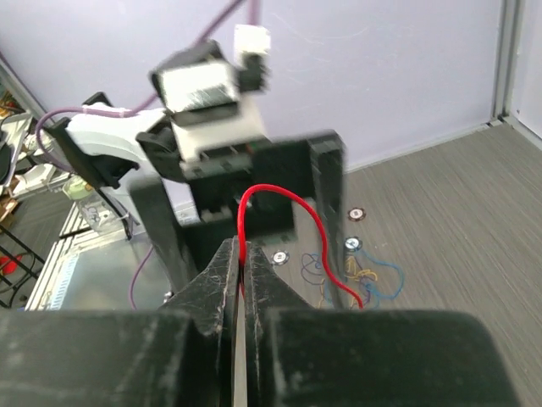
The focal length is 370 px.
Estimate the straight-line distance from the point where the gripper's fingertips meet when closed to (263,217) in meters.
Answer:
0.135

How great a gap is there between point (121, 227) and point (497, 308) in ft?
3.042

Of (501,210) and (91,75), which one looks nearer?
(501,210)

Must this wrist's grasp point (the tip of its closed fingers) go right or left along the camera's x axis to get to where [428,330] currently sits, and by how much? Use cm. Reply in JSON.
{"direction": "right", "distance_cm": 2.7}

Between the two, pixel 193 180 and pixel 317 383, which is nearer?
pixel 317 383

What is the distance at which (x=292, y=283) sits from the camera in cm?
74.9

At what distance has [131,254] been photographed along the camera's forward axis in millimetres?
963

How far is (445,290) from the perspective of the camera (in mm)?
645

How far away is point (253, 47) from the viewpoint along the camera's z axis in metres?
0.211

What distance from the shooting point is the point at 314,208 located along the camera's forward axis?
0.280 m

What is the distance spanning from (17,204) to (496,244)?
370.0 cm

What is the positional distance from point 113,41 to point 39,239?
98.05 inches

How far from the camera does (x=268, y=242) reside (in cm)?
29.9

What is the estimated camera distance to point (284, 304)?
0.275ft

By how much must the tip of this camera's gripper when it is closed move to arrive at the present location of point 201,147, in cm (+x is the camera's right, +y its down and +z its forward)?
(-3.5, -5.5, 9.6)

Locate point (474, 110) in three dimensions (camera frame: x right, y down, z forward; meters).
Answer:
(0.508, -0.232, 0.942)

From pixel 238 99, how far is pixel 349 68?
2.256ft

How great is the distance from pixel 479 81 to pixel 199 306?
1.004 metres

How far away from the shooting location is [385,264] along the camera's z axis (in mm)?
715

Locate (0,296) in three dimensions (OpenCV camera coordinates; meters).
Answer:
(-1.729, 0.592, 2.216)

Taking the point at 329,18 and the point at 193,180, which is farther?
the point at 329,18

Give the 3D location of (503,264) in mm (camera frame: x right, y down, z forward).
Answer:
(398, 104, 648)

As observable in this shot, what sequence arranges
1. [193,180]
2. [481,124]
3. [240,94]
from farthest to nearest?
[481,124] → [193,180] → [240,94]

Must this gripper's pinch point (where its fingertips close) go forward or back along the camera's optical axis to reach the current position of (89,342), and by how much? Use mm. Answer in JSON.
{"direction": "back", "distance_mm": 117}

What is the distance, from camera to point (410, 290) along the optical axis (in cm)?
66.4

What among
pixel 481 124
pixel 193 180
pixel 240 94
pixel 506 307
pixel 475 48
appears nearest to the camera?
pixel 240 94

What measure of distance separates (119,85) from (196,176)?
2.176ft
